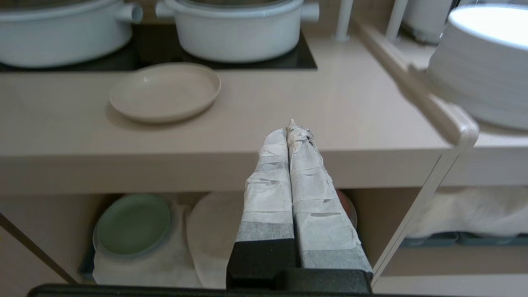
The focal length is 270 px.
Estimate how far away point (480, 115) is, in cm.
43.5
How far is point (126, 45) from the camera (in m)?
0.682
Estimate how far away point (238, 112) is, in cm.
46.4
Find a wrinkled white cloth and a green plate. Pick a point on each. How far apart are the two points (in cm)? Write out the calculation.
Wrinkled white cloth: at (484, 210), depth: about 67.7 cm
Green plate: at (134, 221), depth: about 77.0 cm
Gap across the image: about 94.8 cm
Depth gap = 77.0 - 67.7 = 9.3 cm
Straight-line distance = sqrt(gap across the image^2 + depth gap^2) = sqrt(94.8^2 + 9.3^2) = 95.3 cm
